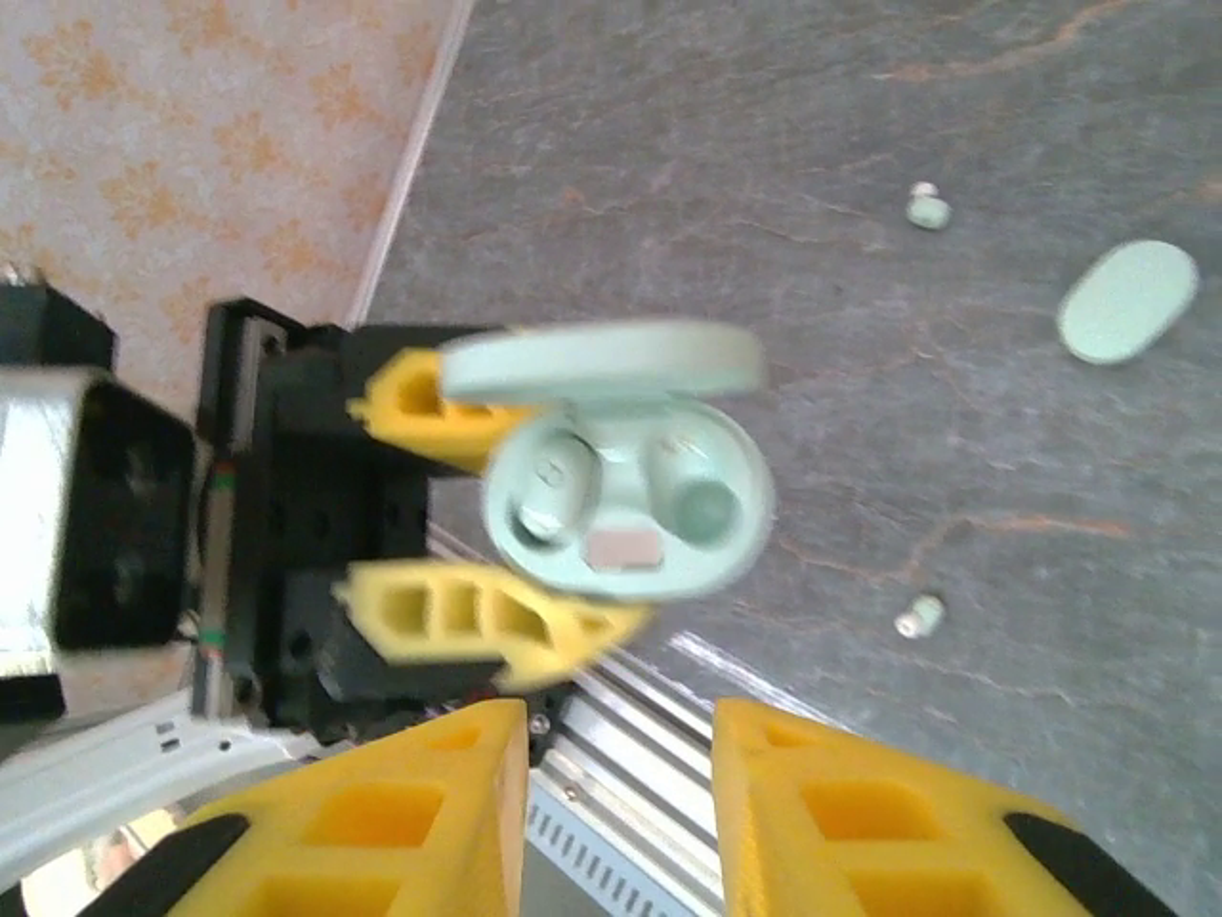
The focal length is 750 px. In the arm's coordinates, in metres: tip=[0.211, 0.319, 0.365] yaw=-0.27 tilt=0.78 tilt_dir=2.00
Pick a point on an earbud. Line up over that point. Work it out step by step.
Earbud: at (558, 491)
Where the gripper would land: (978, 588)
Gap right in the picture ≈ -0.043 m
Gap up in the picture ≈ 0.034 m
Picture right, in the arm's axes = (cos(yaw), sin(yaw)) = (cos(-0.27), sin(-0.27)) = (0.964, -0.267)
Picture up, in the arm's axes = (-sin(yaw), cos(yaw)) = (0.267, 0.964)
Move = gap right × picture right + gap up × picture up = -0.043 × (0.964, -0.267) + 0.034 × (0.267, 0.964) = (-0.032, 0.044) m
New position = tip + move = (0.211, 0.319) + (-0.032, 0.044) = (0.179, 0.363) m
Length of the move = √((-0.032)² + 0.044²) = 0.054 m
Lined up before the move (within 0.02 m)? 0.054 ≥ 0.02, so no
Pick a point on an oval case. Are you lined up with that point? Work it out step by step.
Oval case: at (680, 495)
Where the gripper would land: (978, 588)
Gap right in the picture ≈ -0.020 m
Gap up in the picture ≈ 0.034 m
Picture right, in the arm's axes = (cos(yaw), sin(yaw)) = (cos(-0.27), sin(-0.27)) = (0.964, -0.267)
Picture up, in the arm's axes = (-sin(yaw), cos(yaw)) = (0.267, 0.964)
Move = gap right × picture right + gap up × picture up = -0.020 × (0.964, -0.267) + 0.034 × (0.267, 0.964) = (-0.010, 0.038) m
New position = tip + move = (0.211, 0.319) + (-0.010, 0.038) = (0.201, 0.357) m
Length of the move = √((-0.010)² + 0.038²) = 0.039 m
Lined up (within 0.02 m)? 0.039 ≥ 0.02, so no
